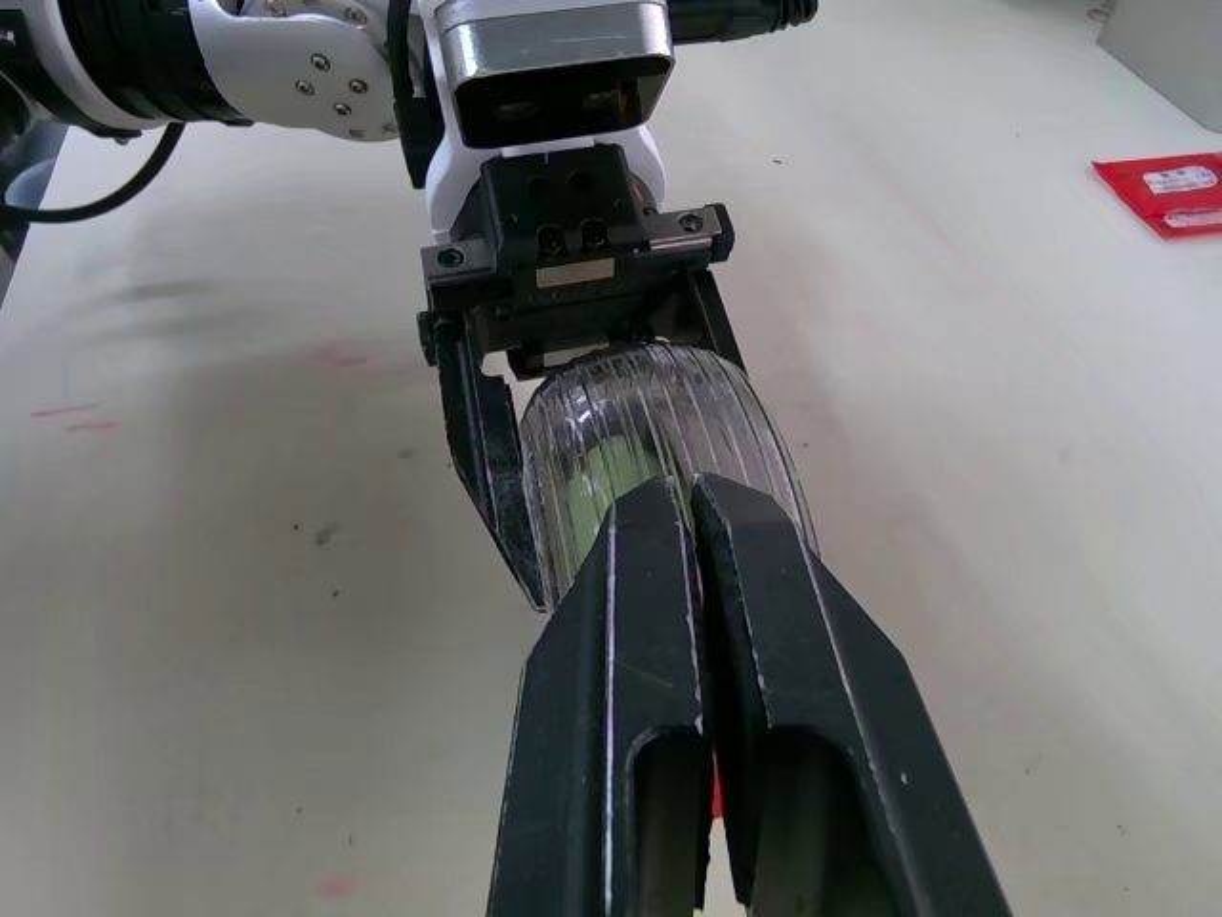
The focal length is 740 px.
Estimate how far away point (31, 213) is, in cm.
33.6
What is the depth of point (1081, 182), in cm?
36.6
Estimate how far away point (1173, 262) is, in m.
0.33
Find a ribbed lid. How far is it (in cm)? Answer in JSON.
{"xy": [657, 423], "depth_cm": 12.8}
